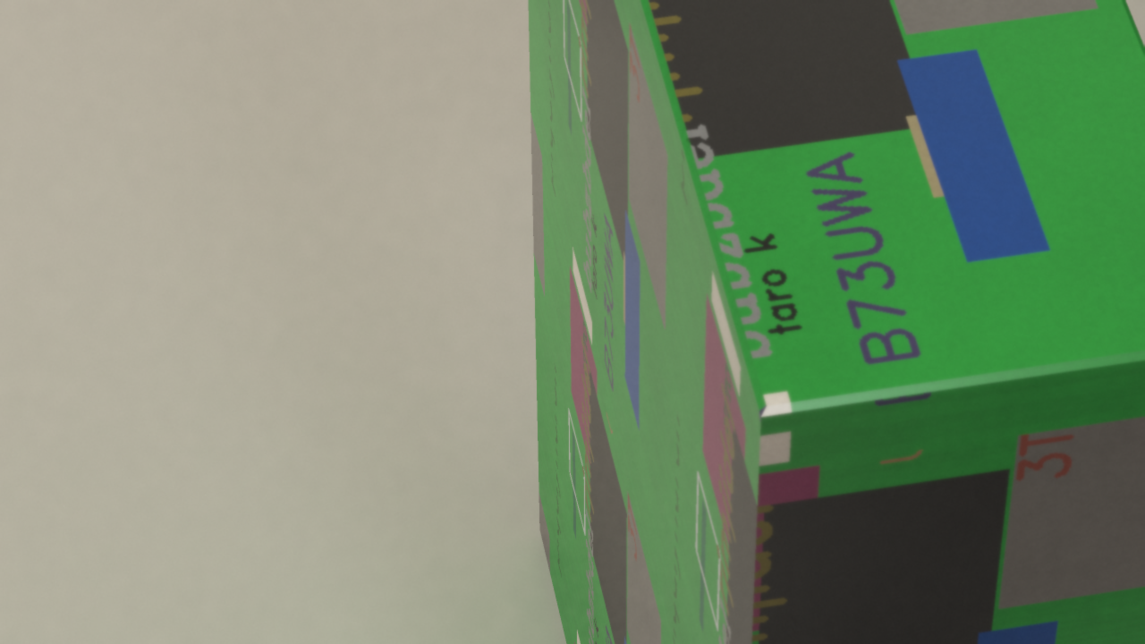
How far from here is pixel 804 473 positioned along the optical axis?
0.468 m

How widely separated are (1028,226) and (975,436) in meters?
0.027

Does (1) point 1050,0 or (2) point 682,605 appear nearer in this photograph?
(1) point 1050,0

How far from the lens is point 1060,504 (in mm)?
481

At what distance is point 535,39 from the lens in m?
0.619

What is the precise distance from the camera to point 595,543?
25.03 inches

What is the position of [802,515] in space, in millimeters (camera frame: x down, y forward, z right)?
(23, 473, 27)

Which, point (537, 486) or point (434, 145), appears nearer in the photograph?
point (537, 486)

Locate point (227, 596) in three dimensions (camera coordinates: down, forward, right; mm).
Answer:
(48, 708, -60)

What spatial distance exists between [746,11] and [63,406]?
26.7 cm

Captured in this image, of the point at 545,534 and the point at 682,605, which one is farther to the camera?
the point at 545,534

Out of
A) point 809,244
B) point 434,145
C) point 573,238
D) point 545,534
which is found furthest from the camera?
point 434,145

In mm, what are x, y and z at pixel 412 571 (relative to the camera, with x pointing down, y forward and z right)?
(44, 711, -28)

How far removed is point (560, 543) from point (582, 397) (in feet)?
0.219

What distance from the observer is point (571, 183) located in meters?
0.601

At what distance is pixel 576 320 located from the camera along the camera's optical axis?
61.9 centimetres

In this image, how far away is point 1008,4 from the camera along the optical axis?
0.503 m

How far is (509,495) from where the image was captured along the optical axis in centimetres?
72.3

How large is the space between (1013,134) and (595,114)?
9.1 centimetres

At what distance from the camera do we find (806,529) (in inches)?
18.72

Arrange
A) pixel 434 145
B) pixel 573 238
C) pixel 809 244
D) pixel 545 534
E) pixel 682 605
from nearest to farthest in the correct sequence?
pixel 809 244 < pixel 682 605 < pixel 573 238 < pixel 545 534 < pixel 434 145

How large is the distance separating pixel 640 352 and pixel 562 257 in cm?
7.5

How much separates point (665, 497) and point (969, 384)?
9.4cm
